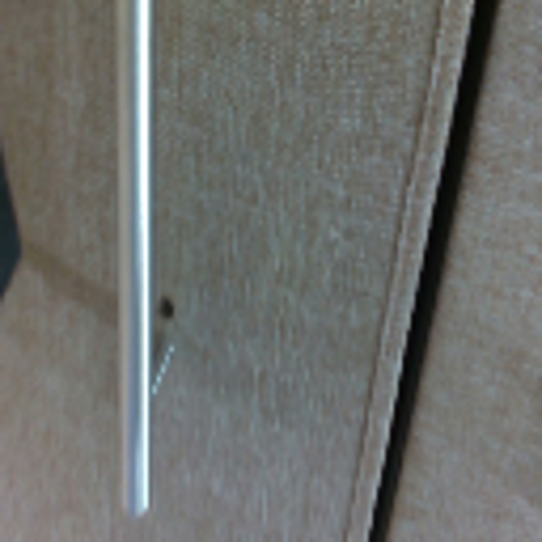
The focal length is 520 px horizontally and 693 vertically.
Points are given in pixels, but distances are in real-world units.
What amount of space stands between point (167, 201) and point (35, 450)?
124mm

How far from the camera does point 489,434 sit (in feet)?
0.684

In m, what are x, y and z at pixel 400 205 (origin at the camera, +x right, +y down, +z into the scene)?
(0.046, -0.017, 0.187)

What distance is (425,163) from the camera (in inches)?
7.13

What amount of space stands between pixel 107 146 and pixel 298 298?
85 mm

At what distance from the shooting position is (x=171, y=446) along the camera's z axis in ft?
0.779

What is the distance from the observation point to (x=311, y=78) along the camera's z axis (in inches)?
7.10

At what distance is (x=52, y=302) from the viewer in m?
0.226

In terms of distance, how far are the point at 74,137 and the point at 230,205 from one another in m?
0.063

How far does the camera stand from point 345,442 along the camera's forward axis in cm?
22.1

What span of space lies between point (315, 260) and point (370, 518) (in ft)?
0.306

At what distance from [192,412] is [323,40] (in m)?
0.129

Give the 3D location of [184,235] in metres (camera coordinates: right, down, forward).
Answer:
(-0.034, -0.010, 0.205)

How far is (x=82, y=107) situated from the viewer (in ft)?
0.647

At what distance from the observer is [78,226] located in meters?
0.212

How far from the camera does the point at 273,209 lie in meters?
0.196

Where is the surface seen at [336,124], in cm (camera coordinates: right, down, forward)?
(2.3, -3.8, 18.3)
